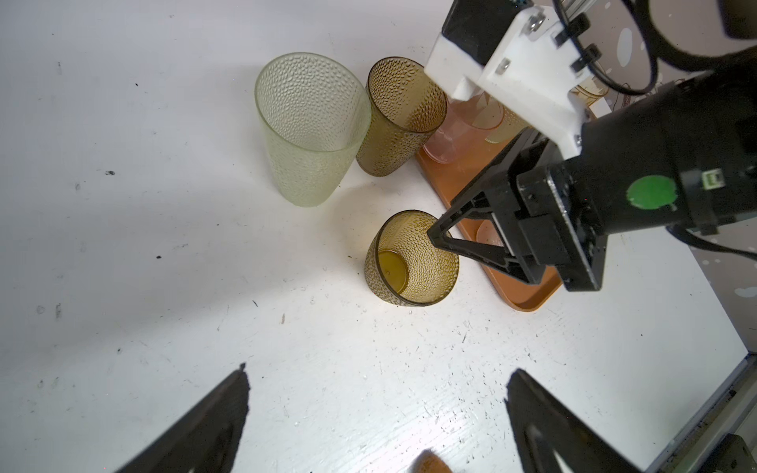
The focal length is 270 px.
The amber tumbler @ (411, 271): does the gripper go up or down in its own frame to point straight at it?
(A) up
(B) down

(B) down

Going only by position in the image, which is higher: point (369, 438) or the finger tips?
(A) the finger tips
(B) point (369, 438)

(A) the finger tips

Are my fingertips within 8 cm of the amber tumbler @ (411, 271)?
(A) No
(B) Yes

(A) No

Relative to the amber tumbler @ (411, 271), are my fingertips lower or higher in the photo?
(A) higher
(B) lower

(B) lower

